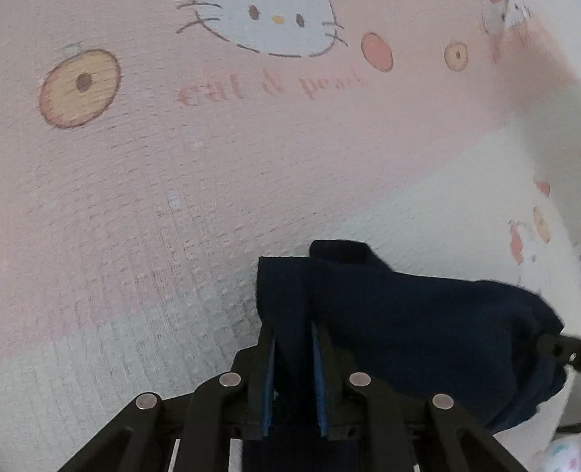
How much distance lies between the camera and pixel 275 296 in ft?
0.392

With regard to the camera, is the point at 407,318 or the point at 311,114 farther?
the point at 311,114

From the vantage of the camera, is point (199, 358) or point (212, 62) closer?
point (199, 358)

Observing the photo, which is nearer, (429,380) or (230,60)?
(429,380)

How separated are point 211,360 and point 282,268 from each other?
5.9 cm

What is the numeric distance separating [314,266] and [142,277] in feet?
0.295

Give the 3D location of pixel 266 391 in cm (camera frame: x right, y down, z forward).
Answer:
(-0.7, 4.6, 7.2)

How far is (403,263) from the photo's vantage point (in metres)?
0.178

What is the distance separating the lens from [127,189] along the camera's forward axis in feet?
0.460

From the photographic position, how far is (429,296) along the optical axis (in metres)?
0.129

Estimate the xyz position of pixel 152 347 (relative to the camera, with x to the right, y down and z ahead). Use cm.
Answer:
(-6.9, 5.4, 11.6)

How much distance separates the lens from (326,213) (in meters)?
0.178

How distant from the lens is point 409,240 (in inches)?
7.42

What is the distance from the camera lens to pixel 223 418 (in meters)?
0.060

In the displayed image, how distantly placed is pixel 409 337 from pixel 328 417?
0.255 feet

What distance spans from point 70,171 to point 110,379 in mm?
122

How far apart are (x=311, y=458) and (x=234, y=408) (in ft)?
0.242

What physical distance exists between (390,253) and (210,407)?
15.2 centimetres

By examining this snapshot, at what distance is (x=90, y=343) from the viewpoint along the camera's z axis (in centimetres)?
10.5

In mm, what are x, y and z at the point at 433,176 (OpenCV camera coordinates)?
(137, -59, 235)

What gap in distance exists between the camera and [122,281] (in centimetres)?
12.5
